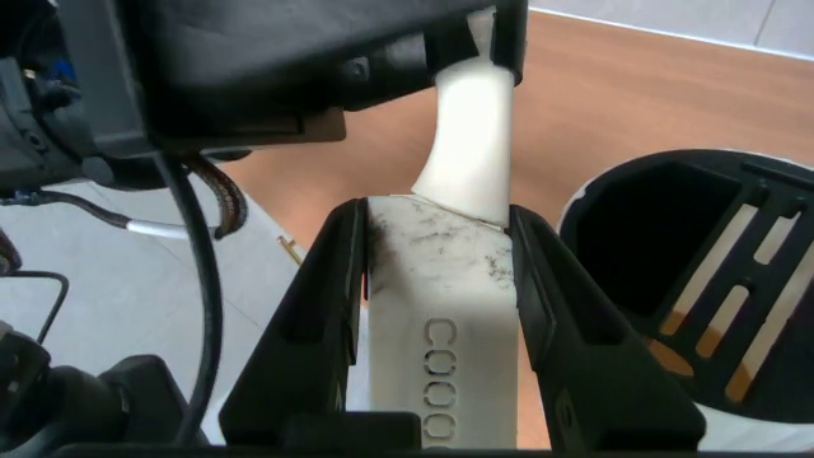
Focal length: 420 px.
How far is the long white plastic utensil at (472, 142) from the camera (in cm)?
11.9
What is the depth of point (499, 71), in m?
0.120
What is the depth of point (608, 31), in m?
0.653
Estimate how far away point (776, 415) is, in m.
0.148
